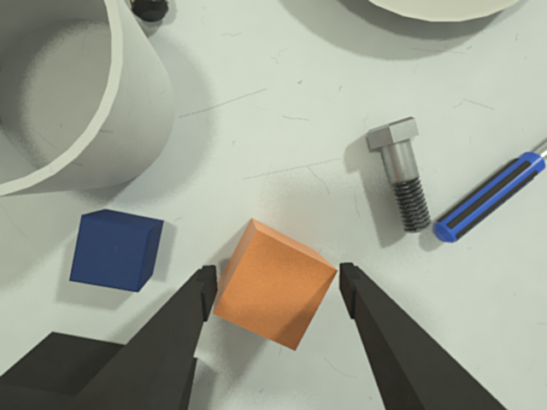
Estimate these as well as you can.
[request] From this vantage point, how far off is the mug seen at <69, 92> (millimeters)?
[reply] It's 171 millimeters away.
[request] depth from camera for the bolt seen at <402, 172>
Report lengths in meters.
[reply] Roughly 0.180 meters.
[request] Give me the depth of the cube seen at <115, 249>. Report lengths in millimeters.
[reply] The camera is 154 millimeters from the cube seen at <115, 249>.
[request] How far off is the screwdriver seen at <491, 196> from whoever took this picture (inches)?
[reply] It's about 7.6 inches away.
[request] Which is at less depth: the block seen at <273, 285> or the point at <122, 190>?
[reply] The block seen at <273, 285>.
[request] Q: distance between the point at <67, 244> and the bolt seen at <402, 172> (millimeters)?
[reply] approx 184 millimeters
